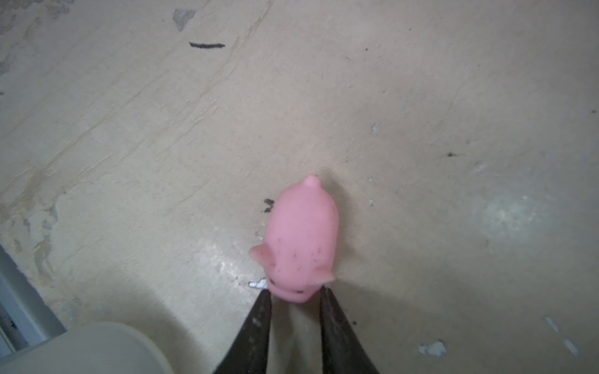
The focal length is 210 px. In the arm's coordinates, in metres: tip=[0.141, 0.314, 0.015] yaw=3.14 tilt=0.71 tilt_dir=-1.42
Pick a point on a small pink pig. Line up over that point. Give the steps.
Small pink pig: at (299, 239)
Spot straight below the gripper: (295, 300)
Gap right in the picture ≈ 0.005 m
Gap up in the picture ≈ 0.027 m
Picture right, in the arm's axes = (cos(yaw), sin(yaw)) = (cos(3.14), sin(3.14)) = (-1.000, 0.002)
Picture up, in the arm's axes = (-sin(yaw), cos(yaw)) = (-0.002, -1.000)
Move = gap right × picture right + gap up × picture up = 0.005 × (-1.000, 0.002) + 0.027 × (-0.002, -1.000) = (-0.005, -0.027) m
New position = tip + move = (0.141, 0.314) + (-0.005, -0.027) = (0.136, 0.287) m
Distance to move = √((-0.005)² + (-0.027)²) = 0.027 m
Lined up already (within 0.02 m)? 0.027 ≥ 0.02, so no
